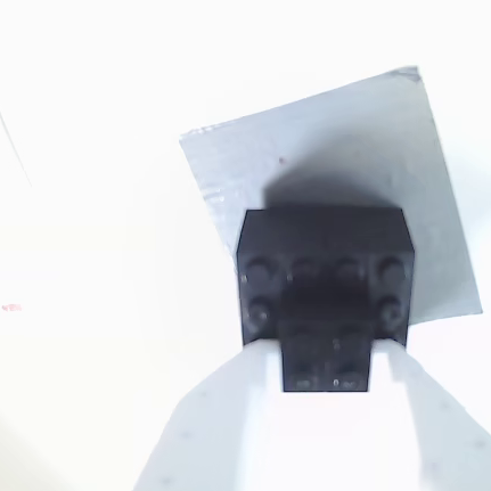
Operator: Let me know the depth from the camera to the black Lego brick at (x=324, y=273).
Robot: 111 millimeters
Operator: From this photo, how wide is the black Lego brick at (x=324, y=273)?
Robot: 31 millimeters
